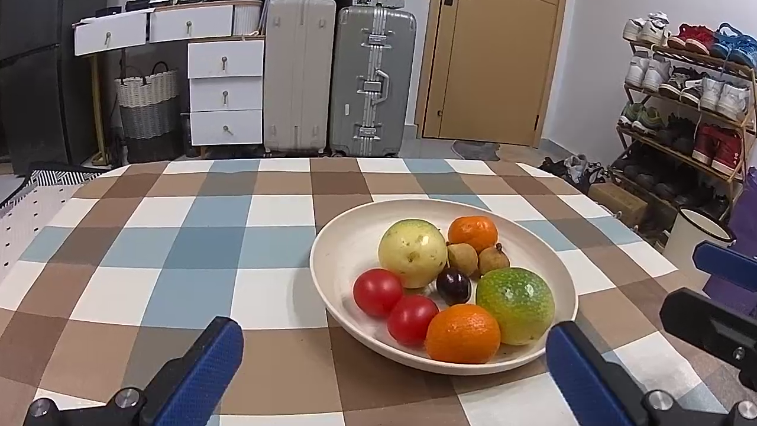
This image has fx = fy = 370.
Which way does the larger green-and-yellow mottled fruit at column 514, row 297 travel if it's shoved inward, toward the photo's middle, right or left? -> left
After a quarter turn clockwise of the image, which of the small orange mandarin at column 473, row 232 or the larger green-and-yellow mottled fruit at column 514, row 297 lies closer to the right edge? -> the small orange mandarin
